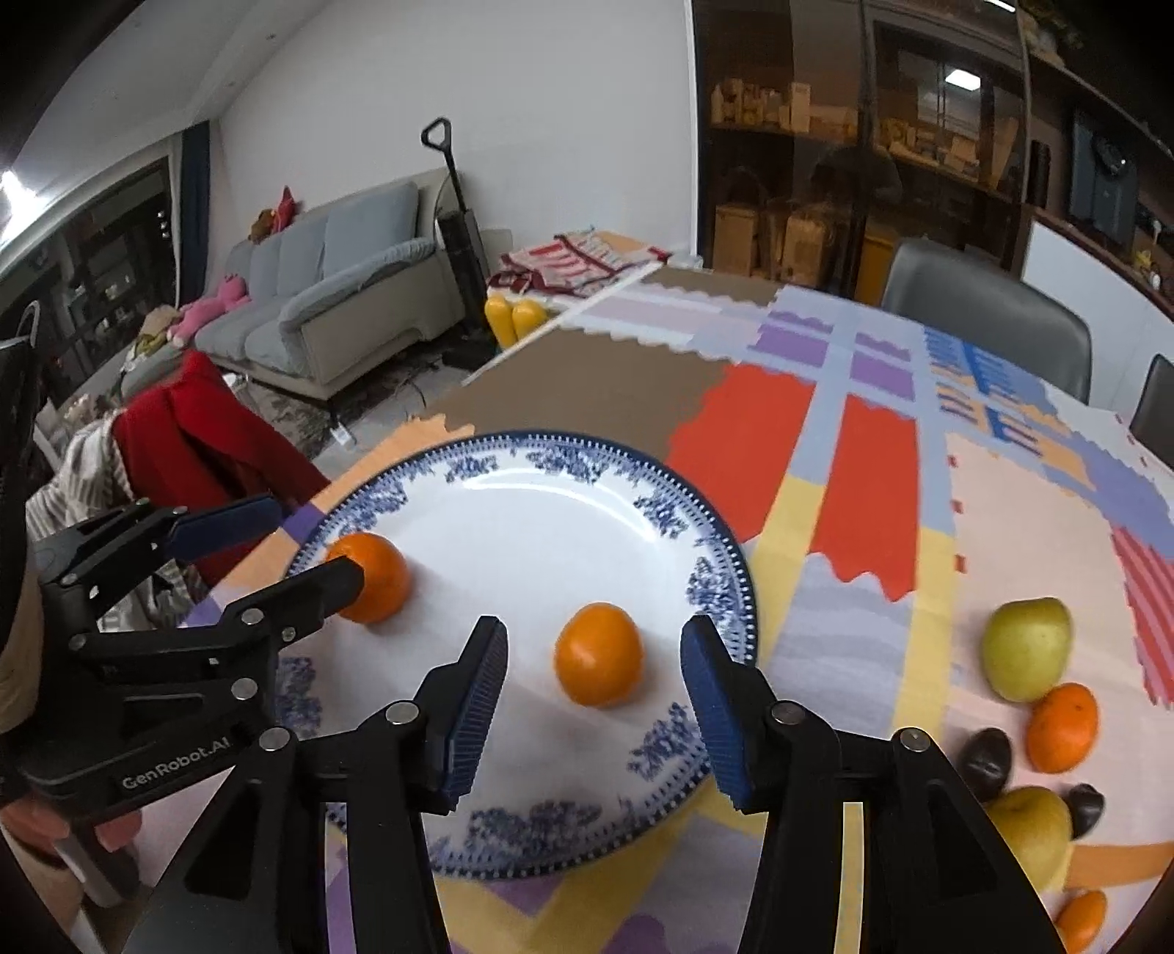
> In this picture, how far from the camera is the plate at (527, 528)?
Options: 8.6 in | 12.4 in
8.6 in
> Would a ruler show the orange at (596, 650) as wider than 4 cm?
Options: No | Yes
No
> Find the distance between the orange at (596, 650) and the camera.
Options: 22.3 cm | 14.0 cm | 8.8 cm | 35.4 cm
14.0 cm
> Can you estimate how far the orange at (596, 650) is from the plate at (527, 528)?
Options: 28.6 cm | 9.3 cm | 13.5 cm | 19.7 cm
9.3 cm
